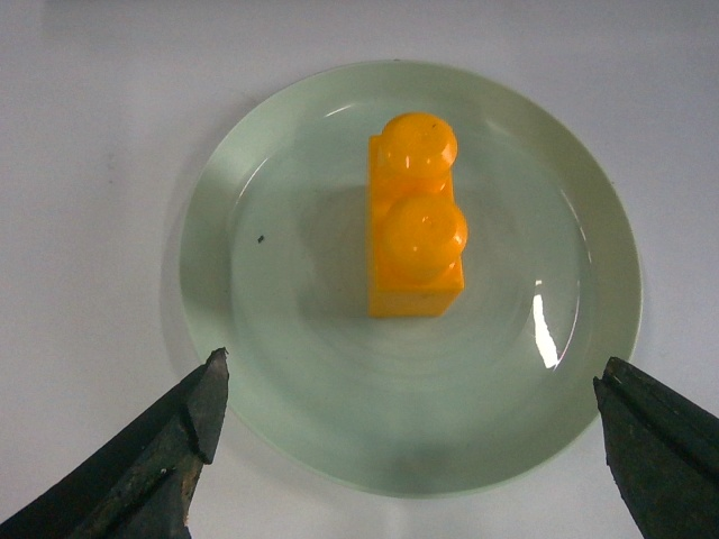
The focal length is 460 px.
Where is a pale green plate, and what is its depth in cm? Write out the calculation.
Position in the image: (282, 135)
Edge pixels: (208, 162), (591, 382)
Size in the image = √((591 − 208)² + (382 − 162)²) = 442 px
Actual size ≈ 18.5 cm
Distance from the camera = focal length × actual size ÷ size in the image = 460 × 18.5 ÷ 442 = 19.3 cm
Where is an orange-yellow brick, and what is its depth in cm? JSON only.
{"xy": [416, 230], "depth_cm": 14.2}
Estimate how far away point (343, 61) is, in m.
0.239
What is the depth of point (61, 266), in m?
0.191
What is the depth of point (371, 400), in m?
0.178
